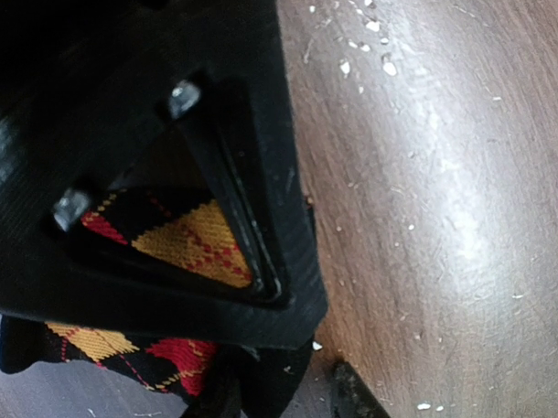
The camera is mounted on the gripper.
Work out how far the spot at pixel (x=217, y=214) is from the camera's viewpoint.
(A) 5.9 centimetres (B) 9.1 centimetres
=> (B) 9.1 centimetres
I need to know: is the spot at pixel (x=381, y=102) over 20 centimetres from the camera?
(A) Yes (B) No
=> (B) No
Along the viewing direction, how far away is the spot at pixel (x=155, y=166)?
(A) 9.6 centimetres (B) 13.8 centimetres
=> (A) 9.6 centimetres
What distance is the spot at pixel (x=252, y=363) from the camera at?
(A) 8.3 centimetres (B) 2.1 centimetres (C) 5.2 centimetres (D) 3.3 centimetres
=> (A) 8.3 centimetres
